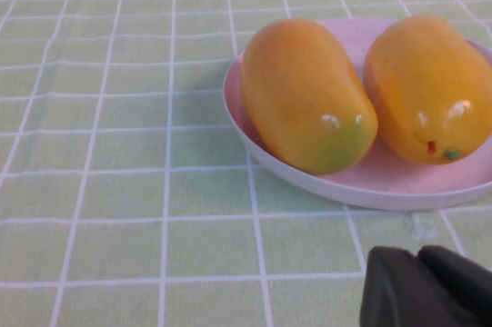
Planning a pinch grasp: is the fruit near x=306, y=96 narrower than the 0.03 m finger gap? True or false?

False

Roughly how far is the pink plate near x=383, y=186 from the fruit near x=306, y=96 in the actual scene? A rough figure will do.

Approx. 0.07 m

